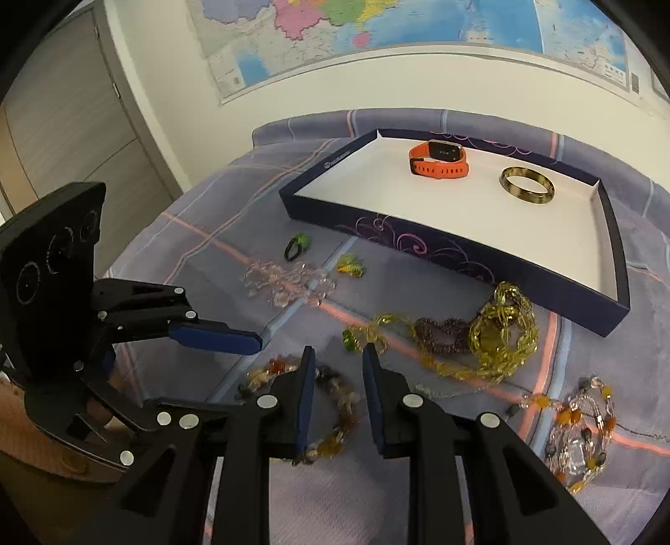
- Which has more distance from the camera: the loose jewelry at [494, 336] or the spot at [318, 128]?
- My answer is the spot at [318, 128].
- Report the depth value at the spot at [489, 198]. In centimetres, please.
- It's about 19.8 centimetres away.
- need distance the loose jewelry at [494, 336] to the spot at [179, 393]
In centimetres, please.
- Straight line: 20.9 centimetres.
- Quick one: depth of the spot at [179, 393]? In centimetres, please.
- It's roughly 15.0 centimetres from the lens.
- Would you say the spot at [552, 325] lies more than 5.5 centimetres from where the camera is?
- yes
